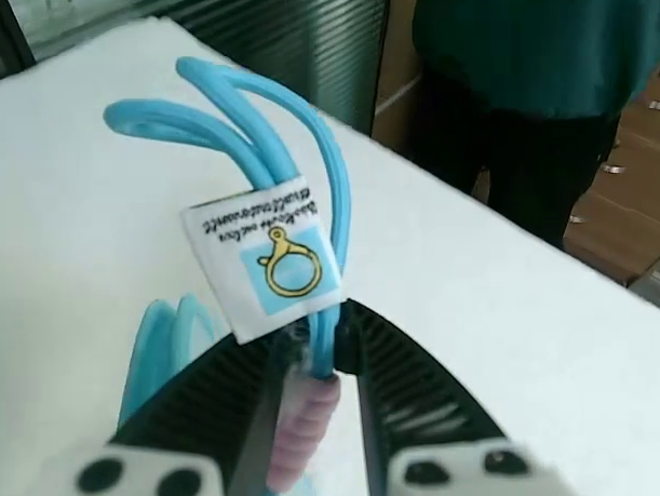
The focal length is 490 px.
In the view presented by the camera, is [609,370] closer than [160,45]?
Yes

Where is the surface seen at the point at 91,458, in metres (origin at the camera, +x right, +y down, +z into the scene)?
(-0.038, 0.034, 0.080)

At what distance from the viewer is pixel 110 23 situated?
0.672 m

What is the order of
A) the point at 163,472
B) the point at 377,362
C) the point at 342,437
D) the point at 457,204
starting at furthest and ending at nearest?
1. the point at 457,204
2. the point at 342,437
3. the point at 377,362
4. the point at 163,472

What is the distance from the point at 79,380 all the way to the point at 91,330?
0.042 metres

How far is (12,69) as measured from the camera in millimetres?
591

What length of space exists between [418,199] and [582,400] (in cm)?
23.7

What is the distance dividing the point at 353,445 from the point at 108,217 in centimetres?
30.3

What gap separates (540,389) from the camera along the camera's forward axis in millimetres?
389

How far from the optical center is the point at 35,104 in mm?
551

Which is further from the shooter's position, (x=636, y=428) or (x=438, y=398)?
(x=636, y=428)

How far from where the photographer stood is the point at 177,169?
1.668ft

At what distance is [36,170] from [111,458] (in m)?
0.498

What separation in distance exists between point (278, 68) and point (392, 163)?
564mm

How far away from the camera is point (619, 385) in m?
0.395

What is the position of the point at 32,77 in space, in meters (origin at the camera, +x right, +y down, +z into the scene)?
(-0.347, -0.200, 0.580)

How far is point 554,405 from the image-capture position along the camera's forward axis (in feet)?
1.251

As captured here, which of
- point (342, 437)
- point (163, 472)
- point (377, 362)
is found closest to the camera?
point (163, 472)

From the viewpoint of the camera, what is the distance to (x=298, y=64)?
1042 mm

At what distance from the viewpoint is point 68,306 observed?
0.408 meters

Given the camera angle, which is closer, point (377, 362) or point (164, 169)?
point (377, 362)

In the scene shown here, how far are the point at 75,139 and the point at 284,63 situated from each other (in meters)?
0.577

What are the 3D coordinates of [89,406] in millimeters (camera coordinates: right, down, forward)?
(-174, 115, 360)
